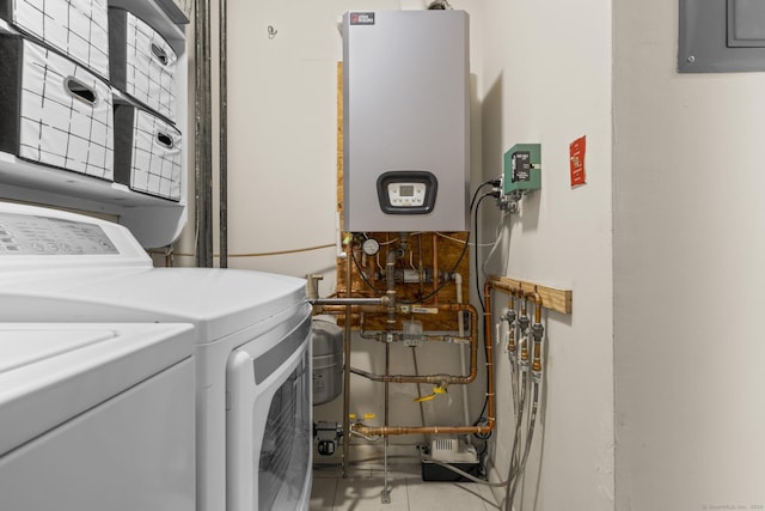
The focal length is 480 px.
Question: Would the black cable at pixel column 479, row 294 be more than 0.7 meters from the camera in this shot? (yes/no)
Answer: yes

Question: Would the white pvc pipe at pixel column 461, row 346 be more than 0.73 meters from the camera in this shot? (yes/no)
Answer: yes

Question: Would the laundry storage bin at pixel column 141, row 62 be more than 0.5 meters from the camera in this shot? (yes/no)
Answer: yes

Question: Would the gray cylindrical tank be more than 0.94 meters from the camera in this shot? (yes/no)
Answer: yes

Question: Would the copper pipe at pixel column 347, row 369 be more than 3 meters from the camera in this shot? (yes/no)
Answer: no

